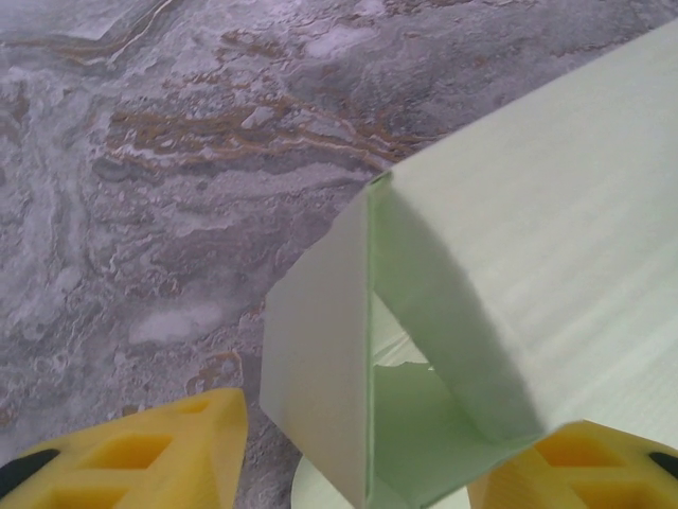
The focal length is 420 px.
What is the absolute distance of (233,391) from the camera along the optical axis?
87 mm

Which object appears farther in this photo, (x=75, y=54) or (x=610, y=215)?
(x=75, y=54)

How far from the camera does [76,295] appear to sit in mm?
153

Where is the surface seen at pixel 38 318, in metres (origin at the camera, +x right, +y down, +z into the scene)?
(-0.111, 0.023, 0.149)

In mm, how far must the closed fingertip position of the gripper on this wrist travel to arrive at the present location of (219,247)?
98

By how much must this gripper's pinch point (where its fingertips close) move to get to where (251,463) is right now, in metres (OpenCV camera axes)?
(-0.034, 0.038, 0.051)

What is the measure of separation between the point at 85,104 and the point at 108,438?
0.540ft

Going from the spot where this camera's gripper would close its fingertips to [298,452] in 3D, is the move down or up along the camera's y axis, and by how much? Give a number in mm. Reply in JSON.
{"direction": "down", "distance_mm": 35}

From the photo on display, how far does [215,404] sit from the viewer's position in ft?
0.263

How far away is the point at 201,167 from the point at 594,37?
23.5 centimetres

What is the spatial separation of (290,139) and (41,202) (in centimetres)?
10.4

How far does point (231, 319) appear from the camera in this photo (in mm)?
159

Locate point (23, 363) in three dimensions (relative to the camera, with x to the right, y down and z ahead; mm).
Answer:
(-112, 38, 144)

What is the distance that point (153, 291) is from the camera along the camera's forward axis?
0.518 feet

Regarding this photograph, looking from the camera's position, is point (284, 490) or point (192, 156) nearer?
point (284, 490)

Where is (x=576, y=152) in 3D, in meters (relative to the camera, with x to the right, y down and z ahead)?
(0.034, -0.015, 0.061)

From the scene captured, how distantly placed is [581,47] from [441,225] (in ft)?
0.822

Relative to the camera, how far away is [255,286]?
6.47 inches

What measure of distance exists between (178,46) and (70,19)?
0.165 ft

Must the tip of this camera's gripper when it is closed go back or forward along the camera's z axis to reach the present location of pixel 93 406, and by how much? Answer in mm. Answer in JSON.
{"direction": "forward", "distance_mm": 49}

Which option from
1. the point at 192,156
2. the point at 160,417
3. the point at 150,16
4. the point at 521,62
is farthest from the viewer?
the point at 521,62

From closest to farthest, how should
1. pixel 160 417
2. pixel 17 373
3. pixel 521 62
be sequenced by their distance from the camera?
pixel 160 417 → pixel 17 373 → pixel 521 62

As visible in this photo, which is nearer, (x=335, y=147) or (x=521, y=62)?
(x=335, y=147)

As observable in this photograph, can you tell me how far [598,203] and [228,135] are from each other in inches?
6.30

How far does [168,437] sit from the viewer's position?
69mm

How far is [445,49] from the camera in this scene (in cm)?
22.0

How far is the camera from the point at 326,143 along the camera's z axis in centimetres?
19.0
